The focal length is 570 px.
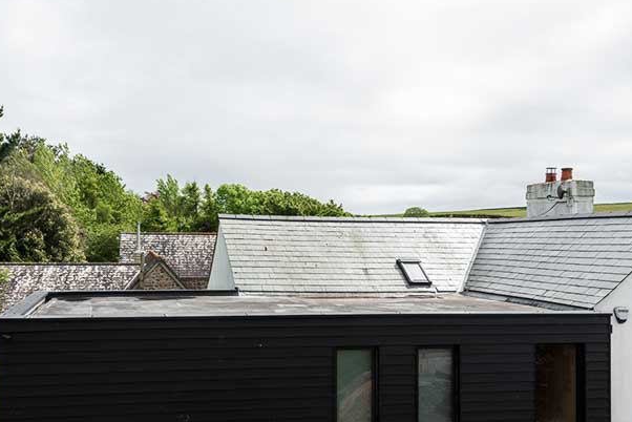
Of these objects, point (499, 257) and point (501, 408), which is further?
point (499, 257)

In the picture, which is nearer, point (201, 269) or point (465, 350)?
point (465, 350)

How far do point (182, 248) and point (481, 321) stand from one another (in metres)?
27.3

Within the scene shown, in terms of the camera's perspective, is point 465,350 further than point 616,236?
No

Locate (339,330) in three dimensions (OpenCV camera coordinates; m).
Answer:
(0.34, 1.87, 8.95)

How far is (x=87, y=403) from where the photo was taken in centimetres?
794

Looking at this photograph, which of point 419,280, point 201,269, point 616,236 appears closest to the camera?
point 616,236

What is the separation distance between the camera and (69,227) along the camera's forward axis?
35.6 metres

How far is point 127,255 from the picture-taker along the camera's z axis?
3476 cm

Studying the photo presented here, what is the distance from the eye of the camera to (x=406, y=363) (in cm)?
930

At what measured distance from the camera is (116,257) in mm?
44444

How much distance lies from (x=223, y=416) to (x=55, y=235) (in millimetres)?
30613

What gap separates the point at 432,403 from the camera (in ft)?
31.3

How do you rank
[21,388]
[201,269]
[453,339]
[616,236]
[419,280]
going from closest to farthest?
[21,388] → [453,339] → [616,236] → [419,280] → [201,269]

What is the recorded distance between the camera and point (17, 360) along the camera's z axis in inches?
301

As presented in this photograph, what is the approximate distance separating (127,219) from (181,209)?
9.14m

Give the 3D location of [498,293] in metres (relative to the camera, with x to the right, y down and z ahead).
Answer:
(4.12, 1.89, 13.40)

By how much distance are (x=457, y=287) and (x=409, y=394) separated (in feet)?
19.6

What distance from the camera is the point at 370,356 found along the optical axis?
366 inches

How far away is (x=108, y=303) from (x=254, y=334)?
4227 millimetres

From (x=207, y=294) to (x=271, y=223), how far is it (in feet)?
9.34

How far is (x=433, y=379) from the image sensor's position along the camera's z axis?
31.4 feet

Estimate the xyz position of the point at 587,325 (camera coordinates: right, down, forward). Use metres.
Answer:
(4.53, 1.94, 10.00)
